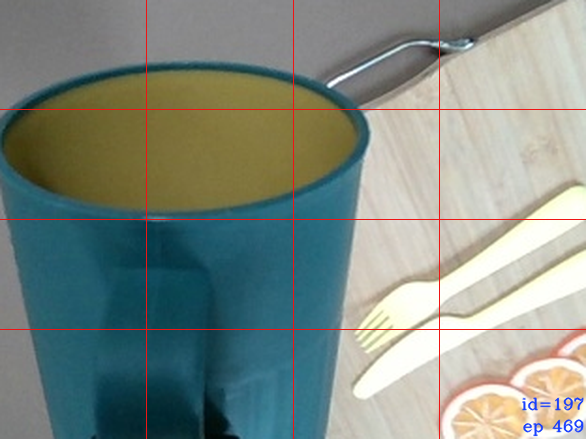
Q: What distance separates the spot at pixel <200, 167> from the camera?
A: 18.8 centimetres
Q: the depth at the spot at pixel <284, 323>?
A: 14.1 centimetres
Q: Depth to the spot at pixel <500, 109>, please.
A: 42.6 centimetres
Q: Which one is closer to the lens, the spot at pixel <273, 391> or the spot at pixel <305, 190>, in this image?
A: The spot at pixel <305, 190>
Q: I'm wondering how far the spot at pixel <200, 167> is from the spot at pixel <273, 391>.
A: 6.6 centimetres
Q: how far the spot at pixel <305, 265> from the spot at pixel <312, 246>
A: 0.4 centimetres
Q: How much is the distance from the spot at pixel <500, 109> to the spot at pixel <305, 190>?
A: 32.3 centimetres
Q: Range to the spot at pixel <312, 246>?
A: 13.6 centimetres
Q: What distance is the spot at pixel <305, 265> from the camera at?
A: 13.7 centimetres
